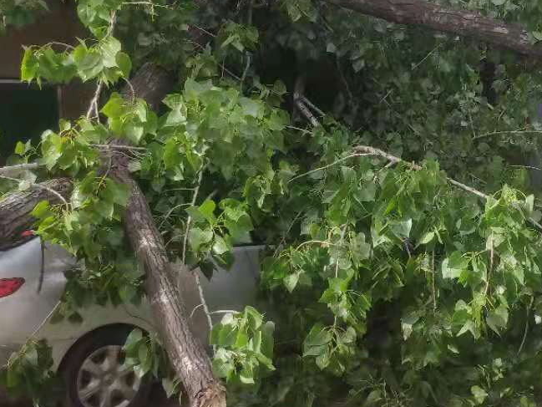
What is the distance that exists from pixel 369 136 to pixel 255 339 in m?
3.15

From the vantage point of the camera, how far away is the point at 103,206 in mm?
4628

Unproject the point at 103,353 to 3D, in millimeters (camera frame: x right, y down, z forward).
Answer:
(-1039, 948, 5912)

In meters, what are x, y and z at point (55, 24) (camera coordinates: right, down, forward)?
(-2.04, -1.72, 8.93)

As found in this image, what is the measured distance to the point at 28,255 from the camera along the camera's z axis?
18.8 feet

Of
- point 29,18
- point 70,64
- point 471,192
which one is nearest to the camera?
point 70,64

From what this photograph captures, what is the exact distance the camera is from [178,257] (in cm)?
530

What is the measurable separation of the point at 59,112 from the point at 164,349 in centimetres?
451

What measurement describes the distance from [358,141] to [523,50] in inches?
51.4

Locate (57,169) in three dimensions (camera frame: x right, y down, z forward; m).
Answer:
(-1.08, -0.18, 4.77)

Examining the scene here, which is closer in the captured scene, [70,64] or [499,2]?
[70,64]

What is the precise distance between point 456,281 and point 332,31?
8.84 feet

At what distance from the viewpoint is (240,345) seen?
14.0 ft

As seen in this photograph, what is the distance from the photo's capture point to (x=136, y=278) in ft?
16.7

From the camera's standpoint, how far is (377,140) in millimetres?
7373

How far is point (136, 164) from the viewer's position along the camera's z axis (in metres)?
5.17

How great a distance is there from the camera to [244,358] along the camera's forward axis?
4280 mm

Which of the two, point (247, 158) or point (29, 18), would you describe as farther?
point (29, 18)

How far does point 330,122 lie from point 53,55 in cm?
253

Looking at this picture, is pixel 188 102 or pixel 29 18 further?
pixel 29 18

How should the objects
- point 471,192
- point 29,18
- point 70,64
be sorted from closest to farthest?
point 70,64 < point 471,192 < point 29,18

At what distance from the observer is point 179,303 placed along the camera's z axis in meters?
4.74

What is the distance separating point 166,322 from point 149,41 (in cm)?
231
